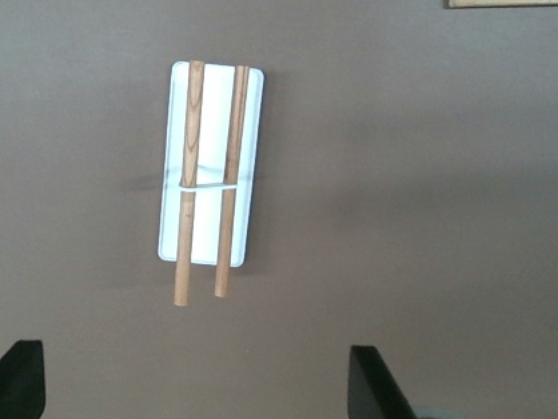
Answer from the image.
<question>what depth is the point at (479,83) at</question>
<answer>In camera coordinates, the point at (479,83) has a depth of 62.0 cm.</answer>
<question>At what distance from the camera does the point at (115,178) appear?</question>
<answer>The camera sees the point at (115,178) at a depth of 60.9 cm.</answer>
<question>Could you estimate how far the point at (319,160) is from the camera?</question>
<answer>Looking through the camera, the point at (319,160) is about 62.7 cm away.</answer>
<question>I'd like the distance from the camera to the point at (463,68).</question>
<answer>The distance between the lens and the point at (463,68) is 61.4 cm.</answer>
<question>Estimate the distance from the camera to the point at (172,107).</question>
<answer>From the viewpoint of this photo, the point at (172,107) is 59.0 cm away.</answer>
